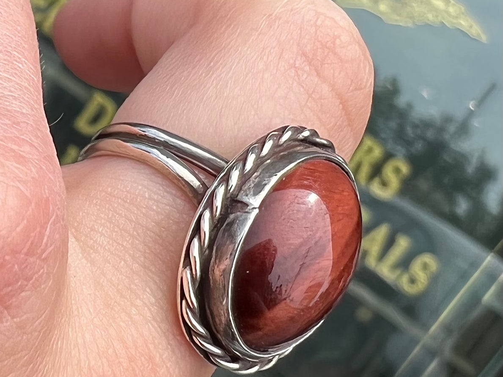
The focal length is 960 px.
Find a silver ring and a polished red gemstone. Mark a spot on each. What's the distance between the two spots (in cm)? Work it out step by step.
Silver ring: pixel (255, 238), depth ~ 8.9 cm
Polished red gemstone: pixel (296, 255), depth ~ 9.0 cm
Difference across the image ~ 0.4 cm
Depth difference = 9.0 - 8.9 = 0.1 cm
Straight-line distance = sqrt(difference across the image**2 + depth difference**2) = sqrt(0.4**2 + 0.1**2) = 0.4 cm
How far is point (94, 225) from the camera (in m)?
0.096
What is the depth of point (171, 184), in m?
0.098
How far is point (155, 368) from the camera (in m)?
0.095
